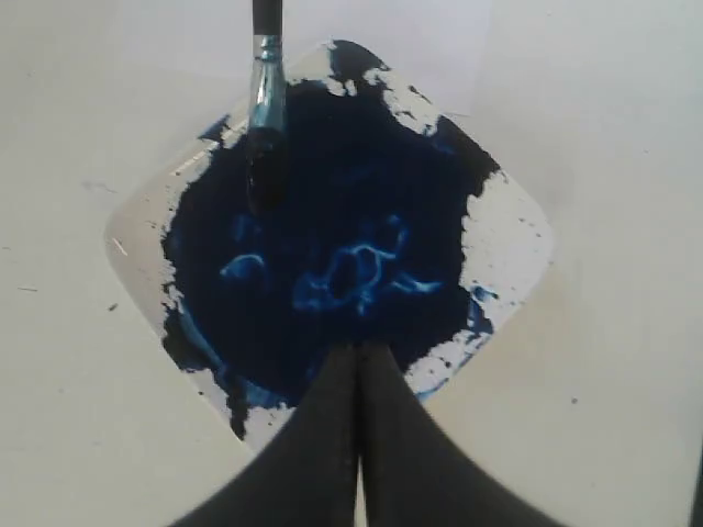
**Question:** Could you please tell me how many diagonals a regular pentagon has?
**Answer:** A regular pentagon has five diagonals.

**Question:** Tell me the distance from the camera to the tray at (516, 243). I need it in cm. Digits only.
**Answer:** 34.8

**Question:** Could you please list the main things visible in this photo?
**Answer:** A paintbrush, a rounded square with dark blue on it, and a dark gripper

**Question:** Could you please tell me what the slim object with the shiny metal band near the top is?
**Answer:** It looks like a paintbrush with dark bristles.

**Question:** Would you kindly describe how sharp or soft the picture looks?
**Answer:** Somewhat soft and slightly blurry

